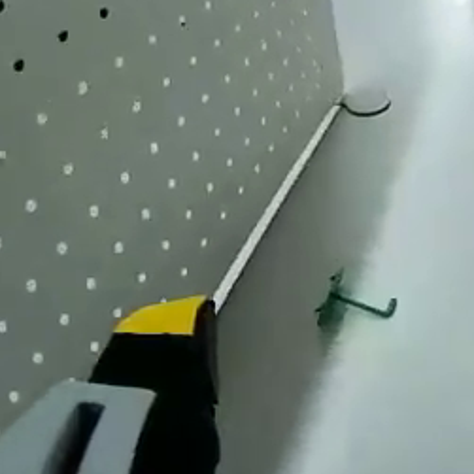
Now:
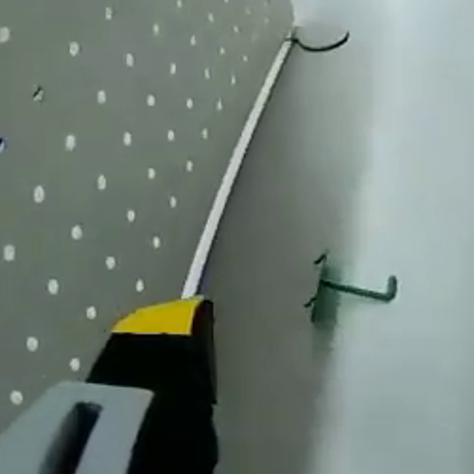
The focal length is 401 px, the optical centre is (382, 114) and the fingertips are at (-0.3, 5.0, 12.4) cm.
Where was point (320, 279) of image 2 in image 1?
[331, 291]
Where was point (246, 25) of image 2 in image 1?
[300, 87]
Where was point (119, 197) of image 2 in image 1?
[157, 228]
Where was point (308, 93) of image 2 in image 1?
[349, 151]
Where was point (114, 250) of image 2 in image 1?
[146, 268]
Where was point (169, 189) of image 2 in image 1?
[203, 228]
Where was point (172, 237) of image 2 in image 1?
[200, 269]
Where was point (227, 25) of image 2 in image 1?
[284, 84]
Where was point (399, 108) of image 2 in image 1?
[425, 166]
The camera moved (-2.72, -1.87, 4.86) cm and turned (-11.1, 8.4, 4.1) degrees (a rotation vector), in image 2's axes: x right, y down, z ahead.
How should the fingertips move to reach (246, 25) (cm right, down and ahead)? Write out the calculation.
In image 1: (300, 87)
Lens distortion: too large to triangulate
Depth ≈ 28.4 cm
Right of the camera ≈ -10.3 cm
Down from the camera ≈ -6.7 cm
Offset = (right, down, depth) - fingertips = (-10.3, -6.7, 28.4) - (-0.3, 5.0, 12.4) = (-10.0, -11.7, 16.0) cm
Between the fingers? no
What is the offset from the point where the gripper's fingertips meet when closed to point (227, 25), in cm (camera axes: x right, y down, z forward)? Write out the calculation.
In image 1: (284, 84)
Lens distortion: too large to triangulate
Depth ≈ 25.4 cm
Right of the camera ≈ -10.6 cm
Down from the camera ≈ -6.1 cm
Offset = (right, down, depth) - fingertips = (-10.6, -6.1, 25.4) - (-0.3, 5.0, 12.4) = (-10.3, -11.1, 13.0) cm
Between the fingers? no
